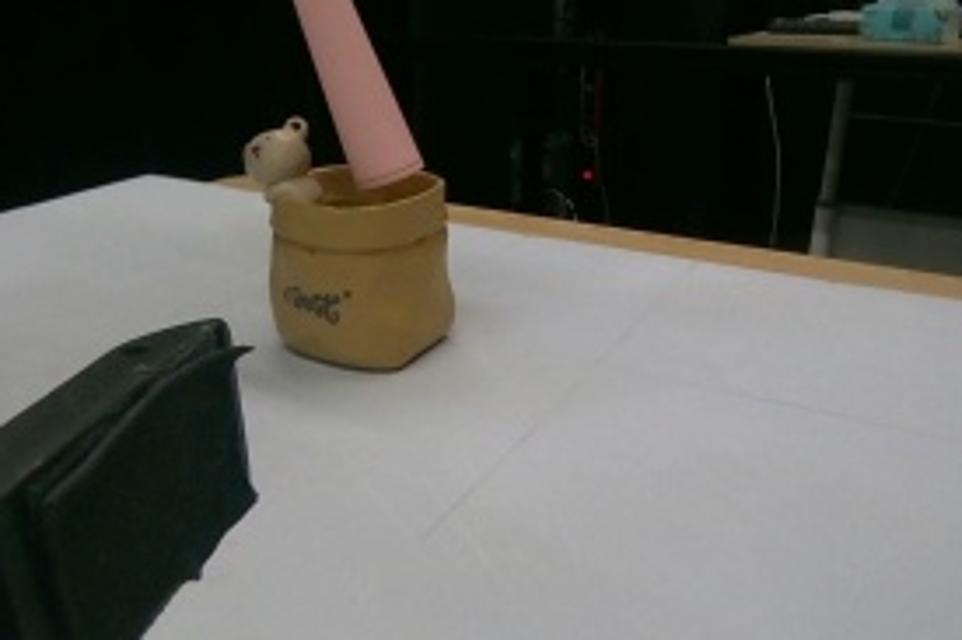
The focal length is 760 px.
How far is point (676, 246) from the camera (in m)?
0.537
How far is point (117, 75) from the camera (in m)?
1.305
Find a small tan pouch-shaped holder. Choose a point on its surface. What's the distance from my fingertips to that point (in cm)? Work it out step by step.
Where the fingertips would meet: at (611, 383), depth: about 11.2 cm
Small tan pouch-shaped holder: at (358, 260), depth: about 31.6 cm
Ahead = object depth - fingertip depth = 31.6 - 11.2 = 20.4 cm
Right of the fingertips: about -8.8 cm
Down from the fingertips: about -3.6 cm
Distance = sqrt(ahead^2 + right^2 + down^2) = sqrt(20.4^2 + (-8.8)^2 + (-3.6)^2) = 22.5 cm
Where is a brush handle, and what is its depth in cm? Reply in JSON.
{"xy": [355, 106], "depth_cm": 31.5}
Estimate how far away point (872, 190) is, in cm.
162.0
